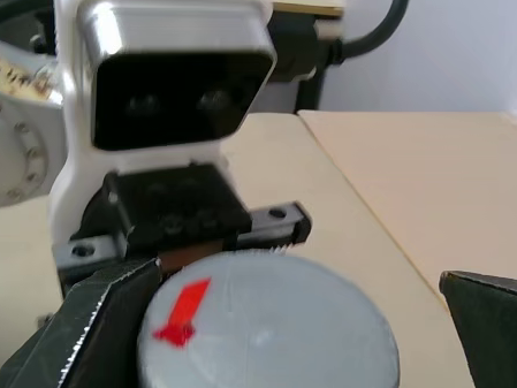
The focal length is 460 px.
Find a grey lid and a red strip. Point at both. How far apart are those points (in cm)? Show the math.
Grey lid: pixel (283, 379), depth ≈ 7.4 cm
Red strip: pixel (179, 331), depth ≈ 8.0 cm
Difference in the image plane ≈ 1.9 cm
Depth difference = 8.0 − 7.4 = 0.6 cm
Total distance = √(difference in the image plane² + depth difference²) = √(1.9² + 0.6²) = 2.0 cm
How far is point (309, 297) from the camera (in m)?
0.089
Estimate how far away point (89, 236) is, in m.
0.137
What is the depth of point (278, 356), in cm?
7.7
